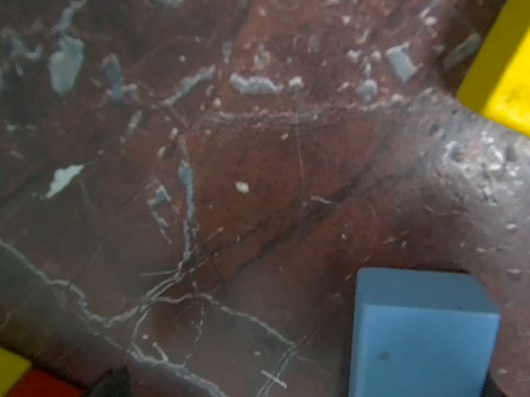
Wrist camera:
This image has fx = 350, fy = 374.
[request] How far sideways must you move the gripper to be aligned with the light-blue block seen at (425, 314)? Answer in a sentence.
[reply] The horizontal offset in the image from the tool tip to the light-blue block seen at (425, 314) is 2.9 cm right.
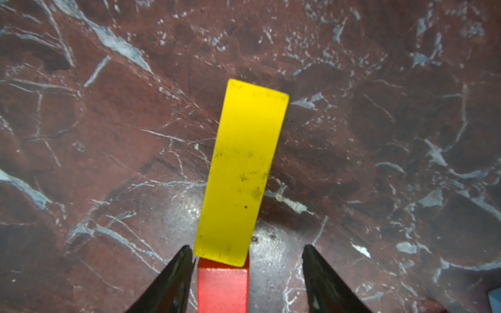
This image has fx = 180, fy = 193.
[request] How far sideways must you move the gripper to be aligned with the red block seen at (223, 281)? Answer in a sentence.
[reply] The horizontal offset in the image from the tool tip to the red block seen at (223, 281) is 1.4 cm left.
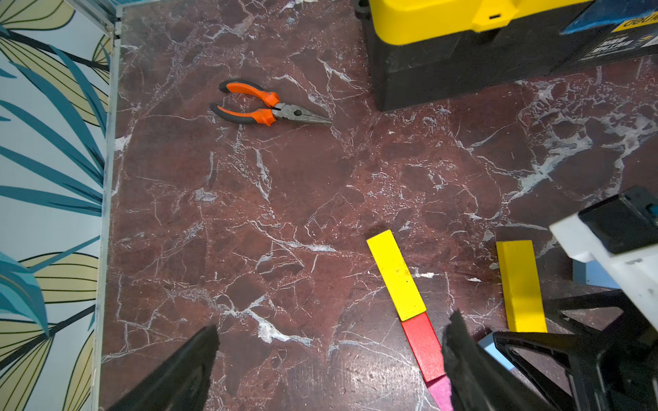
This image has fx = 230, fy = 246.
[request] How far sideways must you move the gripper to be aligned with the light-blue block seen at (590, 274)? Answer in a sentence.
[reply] The horizontal offset in the image from the tool tip to the light-blue block seen at (590, 274) is 27.0 cm right.
